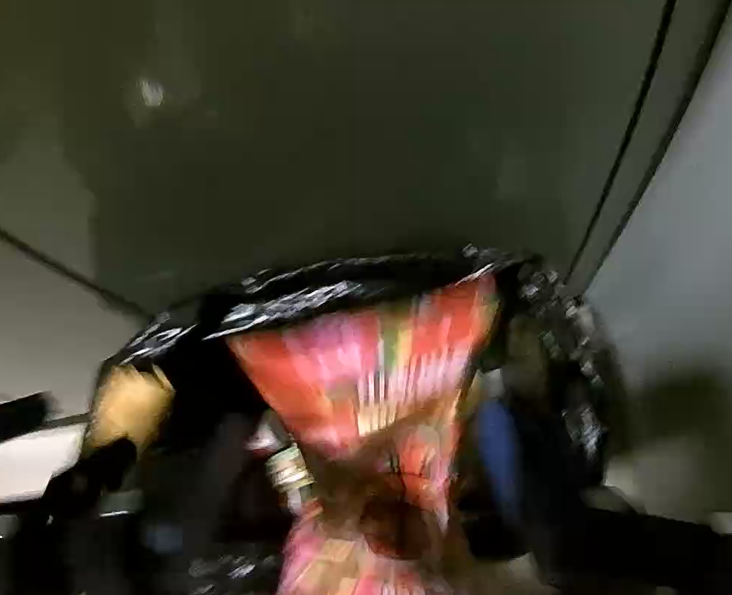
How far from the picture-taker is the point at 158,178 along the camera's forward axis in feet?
0.723

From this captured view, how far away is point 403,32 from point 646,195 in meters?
0.260

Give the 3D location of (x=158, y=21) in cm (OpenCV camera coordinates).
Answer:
(-7.8, -10.4, 13.5)

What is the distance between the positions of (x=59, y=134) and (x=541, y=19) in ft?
0.754

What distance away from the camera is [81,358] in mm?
415

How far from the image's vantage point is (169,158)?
8.21 inches

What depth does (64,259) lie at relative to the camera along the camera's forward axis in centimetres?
26.1

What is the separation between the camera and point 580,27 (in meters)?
0.173

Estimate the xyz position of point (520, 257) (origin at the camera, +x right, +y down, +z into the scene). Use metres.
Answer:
(0.108, -0.028, 0.304)

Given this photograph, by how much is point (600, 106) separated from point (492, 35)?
0.098 meters

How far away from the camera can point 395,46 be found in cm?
17.5

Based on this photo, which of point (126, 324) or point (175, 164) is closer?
point (175, 164)

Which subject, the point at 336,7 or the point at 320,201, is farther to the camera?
the point at 320,201

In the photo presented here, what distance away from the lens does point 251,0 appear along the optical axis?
13.9cm

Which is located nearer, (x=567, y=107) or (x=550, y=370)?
(x=567, y=107)

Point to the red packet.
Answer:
[376, 452]

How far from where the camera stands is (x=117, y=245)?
264 millimetres

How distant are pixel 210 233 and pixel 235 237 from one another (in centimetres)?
1.7
